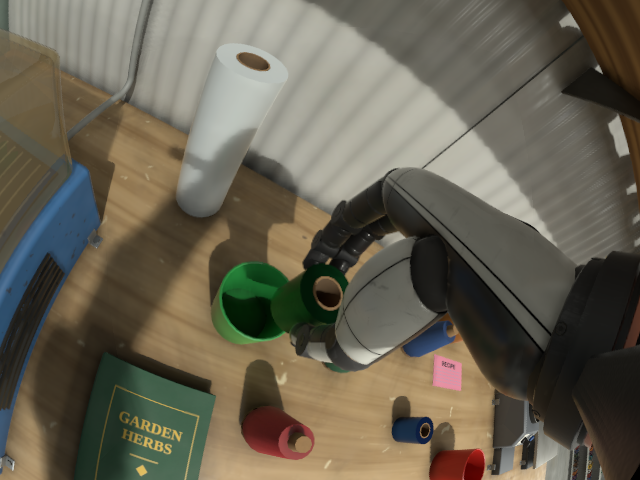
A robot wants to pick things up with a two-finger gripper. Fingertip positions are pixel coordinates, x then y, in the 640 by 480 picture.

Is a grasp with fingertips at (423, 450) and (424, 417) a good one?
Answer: No

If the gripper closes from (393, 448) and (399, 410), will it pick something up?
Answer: No

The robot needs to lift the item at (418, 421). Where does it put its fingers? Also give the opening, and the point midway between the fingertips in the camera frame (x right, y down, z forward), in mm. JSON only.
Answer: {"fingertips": [[409, 448], [414, 411]], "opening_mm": 73, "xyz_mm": [170, 352, 399]}

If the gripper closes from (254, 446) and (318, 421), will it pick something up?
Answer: Yes

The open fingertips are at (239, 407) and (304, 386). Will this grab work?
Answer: No

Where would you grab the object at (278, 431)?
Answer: [[283, 409], [291, 466]]

